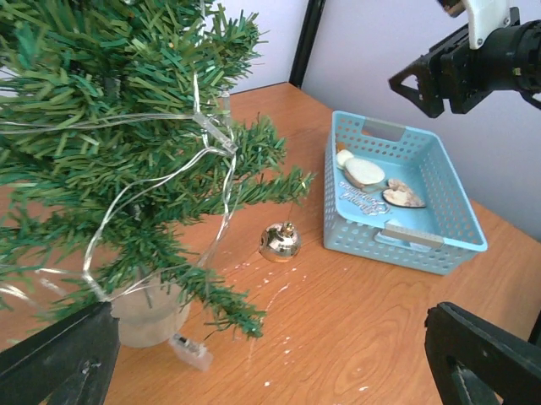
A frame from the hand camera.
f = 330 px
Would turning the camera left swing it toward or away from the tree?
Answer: Toward.
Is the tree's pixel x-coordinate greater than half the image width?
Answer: No.
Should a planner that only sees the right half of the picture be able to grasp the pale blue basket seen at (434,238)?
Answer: Yes.
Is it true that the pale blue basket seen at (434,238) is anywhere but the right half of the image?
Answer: No.
